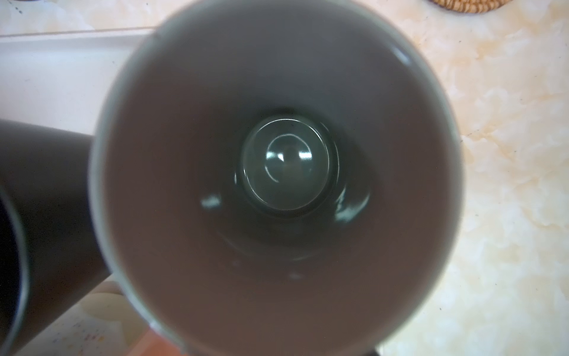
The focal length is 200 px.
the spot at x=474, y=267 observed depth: 161 mm.
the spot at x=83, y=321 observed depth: 127 mm.
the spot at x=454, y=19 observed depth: 148 mm.
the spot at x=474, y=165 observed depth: 155 mm.
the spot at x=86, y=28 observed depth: 152 mm.
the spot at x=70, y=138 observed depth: 90 mm.
